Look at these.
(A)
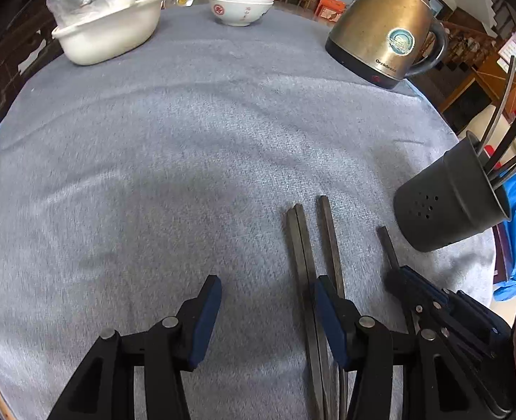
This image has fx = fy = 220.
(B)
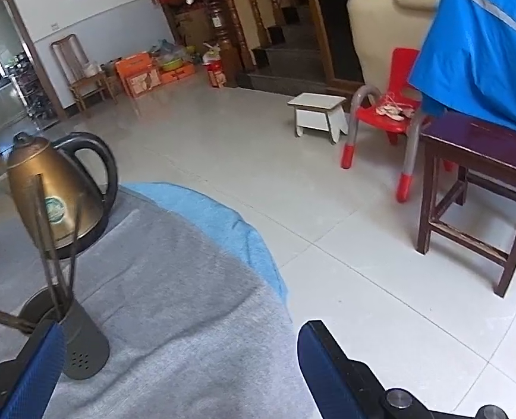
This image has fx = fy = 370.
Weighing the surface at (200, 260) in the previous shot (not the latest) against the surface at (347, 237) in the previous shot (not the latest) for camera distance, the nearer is the surface at (200, 260) in the previous shot (not the latest).
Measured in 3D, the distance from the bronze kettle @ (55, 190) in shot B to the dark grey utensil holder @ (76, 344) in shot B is 30.6cm.
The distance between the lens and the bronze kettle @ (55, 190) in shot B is 55.2cm.
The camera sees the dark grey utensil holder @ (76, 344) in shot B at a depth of 35.8cm.
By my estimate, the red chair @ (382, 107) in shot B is 154.6cm from the camera.
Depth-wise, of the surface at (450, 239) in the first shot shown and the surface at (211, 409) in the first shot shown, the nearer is the surface at (211, 409) in the first shot shown.
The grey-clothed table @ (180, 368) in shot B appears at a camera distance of 37.8cm.
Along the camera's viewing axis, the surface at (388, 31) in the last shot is 147.4cm out.
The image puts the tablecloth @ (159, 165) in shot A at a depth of 14.6cm.
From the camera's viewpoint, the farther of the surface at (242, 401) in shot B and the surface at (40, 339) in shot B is the surface at (242, 401) in shot B.
